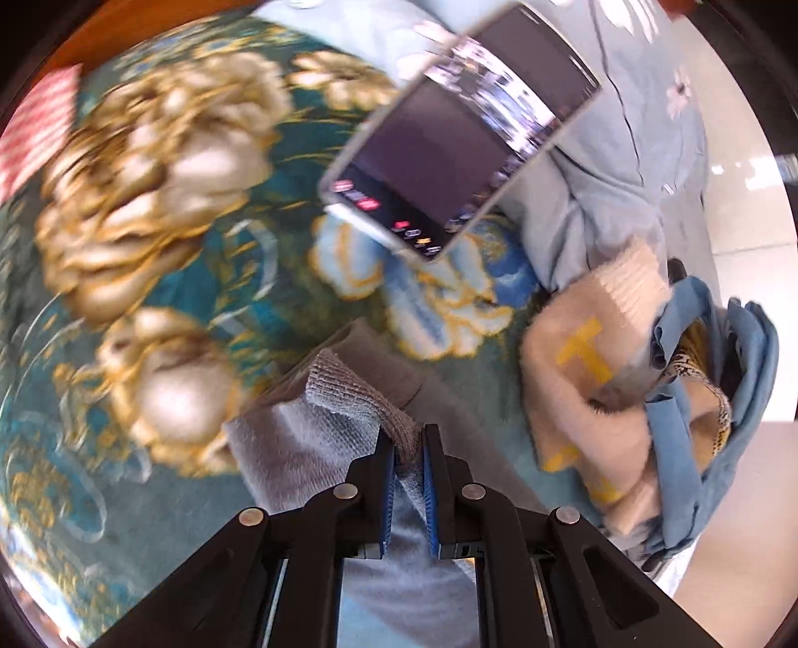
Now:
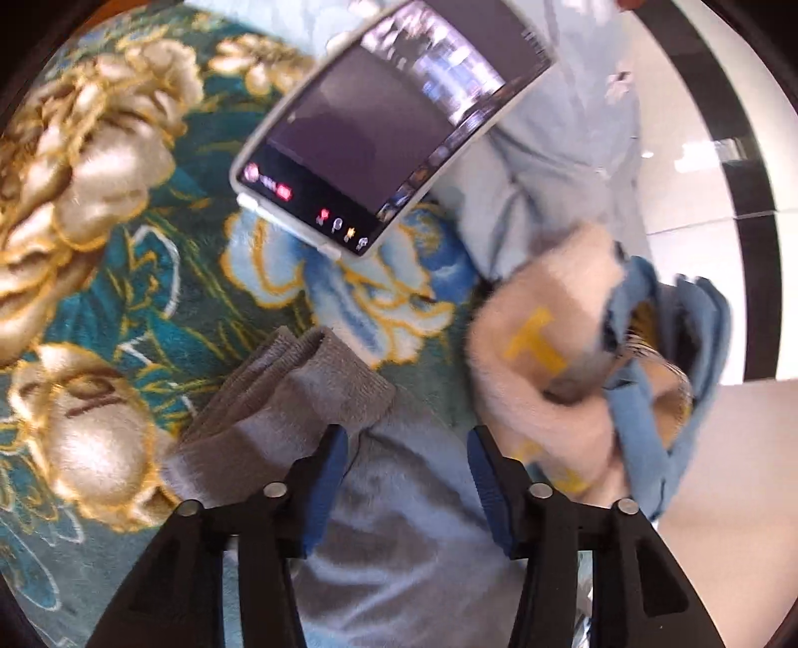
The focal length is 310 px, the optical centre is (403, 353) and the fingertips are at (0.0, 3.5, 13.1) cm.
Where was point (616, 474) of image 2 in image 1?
[648, 489]
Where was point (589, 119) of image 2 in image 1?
[640, 140]
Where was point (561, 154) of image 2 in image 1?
[615, 174]
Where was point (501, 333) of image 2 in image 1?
[553, 339]
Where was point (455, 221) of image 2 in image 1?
[519, 232]
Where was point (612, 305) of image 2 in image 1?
[660, 323]
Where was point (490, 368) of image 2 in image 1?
[539, 370]
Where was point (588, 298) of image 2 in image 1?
[635, 313]
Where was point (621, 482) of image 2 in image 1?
[654, 497]
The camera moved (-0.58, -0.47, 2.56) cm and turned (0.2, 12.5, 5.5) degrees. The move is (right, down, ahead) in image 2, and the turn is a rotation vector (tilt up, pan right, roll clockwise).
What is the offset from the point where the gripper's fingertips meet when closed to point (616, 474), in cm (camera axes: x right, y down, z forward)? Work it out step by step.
In image 1: (648, 489)
Lens distortion: too large to triangulate
Depth ≈ 23.2 cm
Right of the camera ≈ 20.7 cm
Down from the camera ≈ 11.8 cm
From the fingertips = (right, down, depth) - fingertips = (20.7, 11.8, 23.2) - (0.0, 3.5, 13.1) = (20.7, 8.3, 10.1) cm
Between the fingers? no
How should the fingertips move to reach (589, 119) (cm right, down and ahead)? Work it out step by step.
In image 1: (640, 140)
Lens distortion: too large to triangulate
Depth ≈ 14.9 cm
Right of the camera ≈ 13.9 cm
Down from the camera ≈ -17.6 cm
From the fingertips = (right, down, depth) - fingertips = (13.9, -17.6, 14.9) - (0.0, 3.5, 13.1) = (13.9, -21.1, 1.8) cm
Between the fingers? no
